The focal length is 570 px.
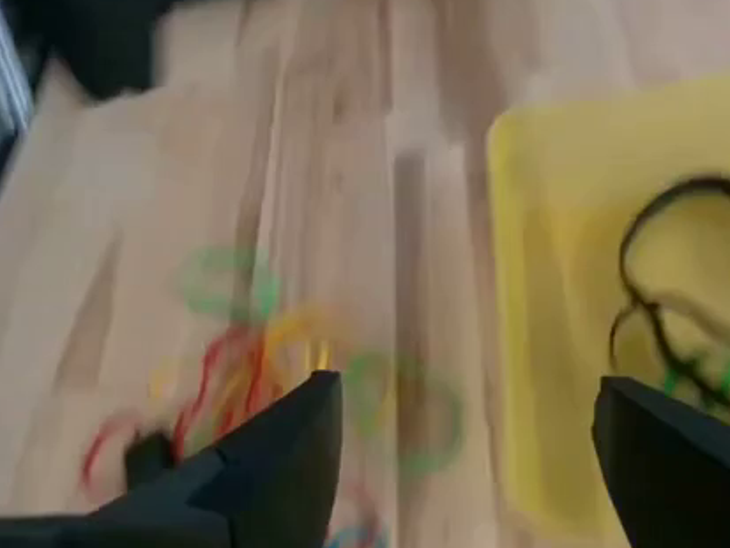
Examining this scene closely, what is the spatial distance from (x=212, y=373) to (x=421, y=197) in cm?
15.4

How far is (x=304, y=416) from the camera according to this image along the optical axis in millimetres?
84

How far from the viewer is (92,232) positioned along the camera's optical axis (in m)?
0.410

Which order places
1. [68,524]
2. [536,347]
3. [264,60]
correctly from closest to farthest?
1. [68,524]
2. [536,347]
3. [264,60]

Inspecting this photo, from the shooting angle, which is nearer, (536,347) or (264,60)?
(536,347)

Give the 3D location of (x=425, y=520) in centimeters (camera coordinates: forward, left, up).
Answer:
(24.6, -2.7, -10.8)

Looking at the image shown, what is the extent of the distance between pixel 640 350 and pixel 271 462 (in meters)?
0.227

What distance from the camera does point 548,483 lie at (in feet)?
0.777

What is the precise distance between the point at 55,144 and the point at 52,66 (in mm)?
108

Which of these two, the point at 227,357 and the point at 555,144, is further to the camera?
the point at 227,357

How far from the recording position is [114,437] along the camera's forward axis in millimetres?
319

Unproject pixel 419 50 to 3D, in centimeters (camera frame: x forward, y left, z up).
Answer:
(40.1, -3.9, 15.5)

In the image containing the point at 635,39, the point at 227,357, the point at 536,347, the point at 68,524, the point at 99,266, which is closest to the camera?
the point at 68,524

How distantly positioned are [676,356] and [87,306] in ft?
1.114

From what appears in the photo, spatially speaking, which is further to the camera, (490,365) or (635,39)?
(635,39)

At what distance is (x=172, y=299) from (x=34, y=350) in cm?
9.4

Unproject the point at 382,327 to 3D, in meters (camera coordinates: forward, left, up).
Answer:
(0.301, -0.010, -0.028)

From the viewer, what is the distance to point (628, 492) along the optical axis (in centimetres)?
8.5

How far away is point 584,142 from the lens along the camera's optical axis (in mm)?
267

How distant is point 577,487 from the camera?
0.761 feet

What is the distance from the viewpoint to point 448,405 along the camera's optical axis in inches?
10.57

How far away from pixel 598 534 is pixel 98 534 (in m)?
0.232

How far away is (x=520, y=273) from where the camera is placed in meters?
0.291
